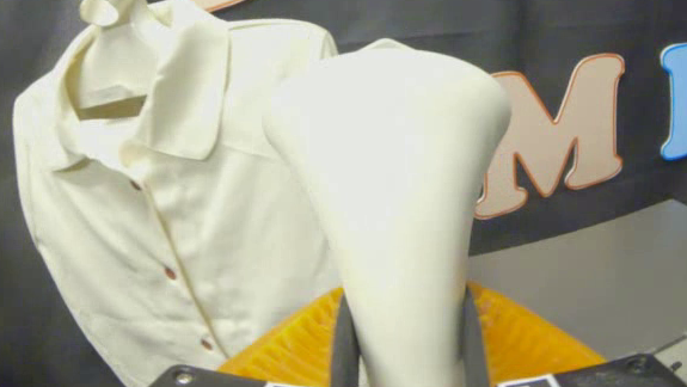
Q1. Report the depth value at the cream collared shirt located at 165,203. Give it in m.
A1. 0.318

Q2. With the spot at 599,323 as zero, what's the depth of the spot at 661,37? Give it in m.
A2. 0.175

Q3. I'm trying to figure out if the spot at 482,325 or the spot at 632,250 is closer to the camera. Which?
A3. spot at 482,325

Q4. The spot at 435,382 — depth? Give it in m.
A4. 0.113

Q5. How far from the cream collared shirt located at 165,203 is the spot at 661,37? Give it in m.
A5. 0.914

Q6. Distance of the spot at 488,351 relative to the spot at 435,382? Give it in m.
A6. 0.031

